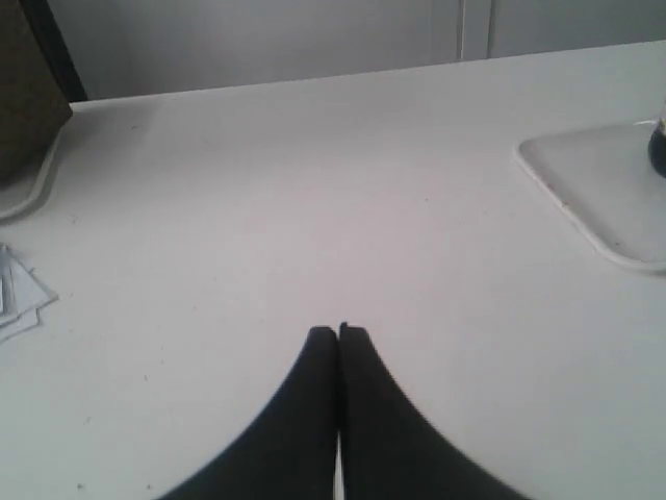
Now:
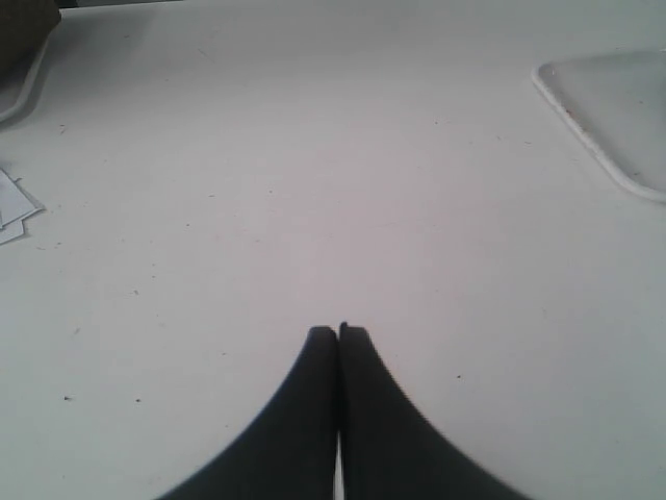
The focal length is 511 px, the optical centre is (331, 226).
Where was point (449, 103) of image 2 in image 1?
[437, 181]
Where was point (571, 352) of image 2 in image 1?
[569, 425]
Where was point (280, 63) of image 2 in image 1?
[278, 147]
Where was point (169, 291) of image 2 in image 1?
[177, 376]
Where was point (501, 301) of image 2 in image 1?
[498, 375]
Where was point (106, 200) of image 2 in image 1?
[116, 287]
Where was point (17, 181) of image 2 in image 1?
[31, 271]
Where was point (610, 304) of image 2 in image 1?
[602, 375]
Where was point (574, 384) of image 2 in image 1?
[574, 458]
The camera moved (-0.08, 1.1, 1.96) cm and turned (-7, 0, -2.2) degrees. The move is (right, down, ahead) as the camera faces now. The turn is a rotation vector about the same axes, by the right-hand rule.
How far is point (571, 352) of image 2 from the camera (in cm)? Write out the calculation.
Same point in image 1: (569, 425)
Lens distortion: small
Corrected for the turn = (569, 425) rotated by (7, 0, 2.2) degrees = (553, 365)
Parallax in x = 553 - 571 = -18 px
Pixels from centre = 553 - 331 = 222 px
Depth = (focal length * move right - pixels from centre * move ahead) / parallax = (511 * (-0.08) - 222 * 1.96) / (-18) = (-40.88 - 435.12) / (-18) = -476 / (-18) = 26.4 cm
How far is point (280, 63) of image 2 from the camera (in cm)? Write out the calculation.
Same point in image 1: (278, 147)
Lens distortion: small
Corrected for the turn = (278, 147) rotated by (7, 0, 2.2) degrees = (281, 79)
Parallax in y = 79 - 63 = 16 px
Pixels from centre = 79 - 226 = -147 px
Depth = (focal length * move down - pixels from centre * move ahead) / parallax = (511 * 1.1 - (-147) * 1.96) / 16 = (562.1 - (-288.12)) / 16 = 850.22 / 16 = 53.1 cm
